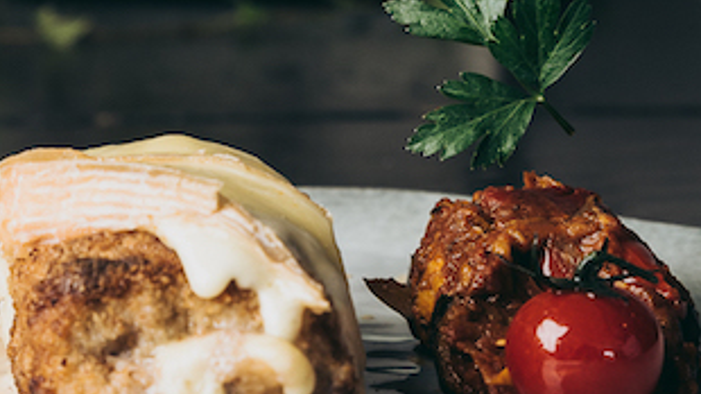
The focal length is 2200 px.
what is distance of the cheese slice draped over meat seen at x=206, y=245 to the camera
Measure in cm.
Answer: about 43.1 cm
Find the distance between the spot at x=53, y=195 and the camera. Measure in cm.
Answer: about 45.4 cm
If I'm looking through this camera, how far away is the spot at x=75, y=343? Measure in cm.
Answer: about 42.8 cm
